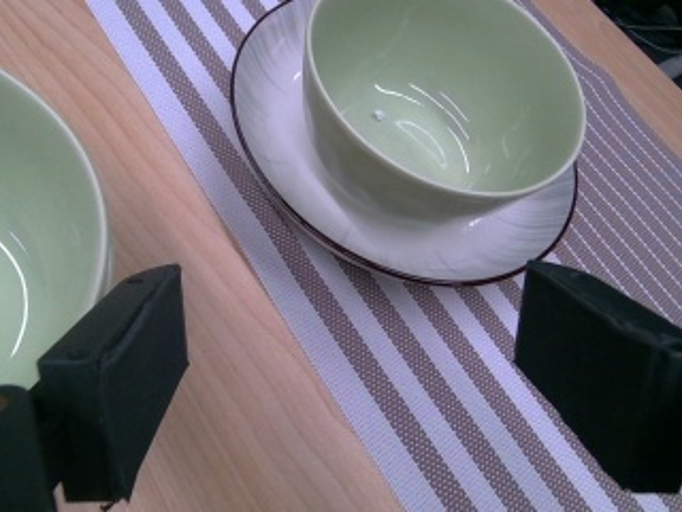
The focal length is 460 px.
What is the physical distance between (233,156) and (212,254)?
0.05m

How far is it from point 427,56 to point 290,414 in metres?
0.19

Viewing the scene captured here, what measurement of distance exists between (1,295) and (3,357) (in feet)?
0.07

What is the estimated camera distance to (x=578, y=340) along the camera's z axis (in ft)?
0.27

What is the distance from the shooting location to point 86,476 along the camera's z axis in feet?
0.20

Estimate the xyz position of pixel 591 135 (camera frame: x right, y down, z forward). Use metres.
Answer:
(0.165, -0.080, 0.314)

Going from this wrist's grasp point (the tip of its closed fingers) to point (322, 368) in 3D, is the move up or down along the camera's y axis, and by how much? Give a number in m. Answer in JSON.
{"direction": "down", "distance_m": 0.041}

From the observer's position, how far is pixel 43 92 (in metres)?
0.21

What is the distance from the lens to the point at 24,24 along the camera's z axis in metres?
0.22

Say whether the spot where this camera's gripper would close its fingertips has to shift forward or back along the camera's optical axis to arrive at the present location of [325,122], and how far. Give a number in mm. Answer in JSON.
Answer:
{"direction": "forward", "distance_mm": 57}

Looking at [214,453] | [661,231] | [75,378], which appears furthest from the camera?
[661,231]

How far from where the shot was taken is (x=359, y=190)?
0.19 meters

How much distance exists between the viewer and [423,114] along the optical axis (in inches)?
9.92

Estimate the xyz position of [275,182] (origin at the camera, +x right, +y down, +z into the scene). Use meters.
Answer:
(-0.030, -0.033, 0.208)

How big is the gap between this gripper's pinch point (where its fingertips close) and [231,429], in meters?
0.10

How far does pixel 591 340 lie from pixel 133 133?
210 mm

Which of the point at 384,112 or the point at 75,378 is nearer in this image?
the point at 75,378

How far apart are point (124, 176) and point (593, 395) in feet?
0.65

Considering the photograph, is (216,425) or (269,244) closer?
(216,425)

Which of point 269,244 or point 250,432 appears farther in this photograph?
point 269,244

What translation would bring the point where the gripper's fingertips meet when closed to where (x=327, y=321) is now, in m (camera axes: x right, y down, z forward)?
(-0.009, 0.022, 0.093)

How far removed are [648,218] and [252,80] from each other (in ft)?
0.83

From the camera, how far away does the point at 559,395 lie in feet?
0.28

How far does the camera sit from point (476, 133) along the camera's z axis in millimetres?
245

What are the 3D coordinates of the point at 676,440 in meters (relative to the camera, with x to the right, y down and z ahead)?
(0.048, 0.026, 0.069)

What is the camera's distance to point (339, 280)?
21.6 cm

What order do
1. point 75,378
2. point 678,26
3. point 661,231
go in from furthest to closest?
point 678,26, point 661,231, point 75,378
